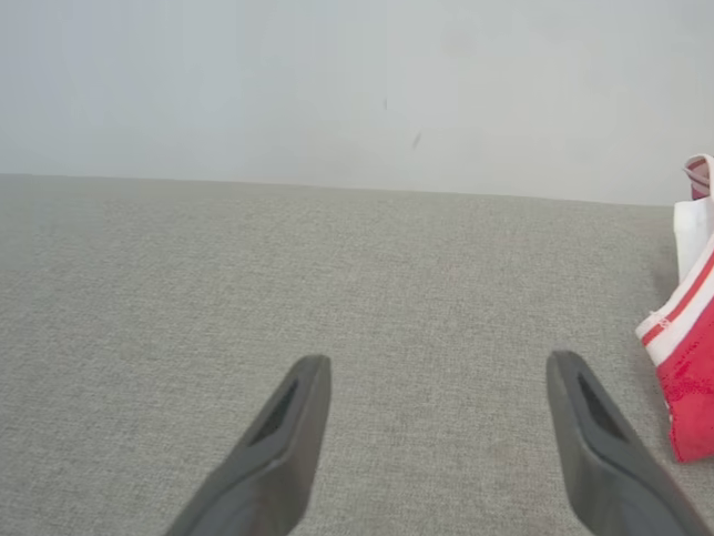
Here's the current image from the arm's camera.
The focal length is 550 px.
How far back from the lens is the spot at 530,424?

19.6 centimetres.

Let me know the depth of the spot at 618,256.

30.4 centimetres.

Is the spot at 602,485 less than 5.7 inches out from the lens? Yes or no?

Yes.

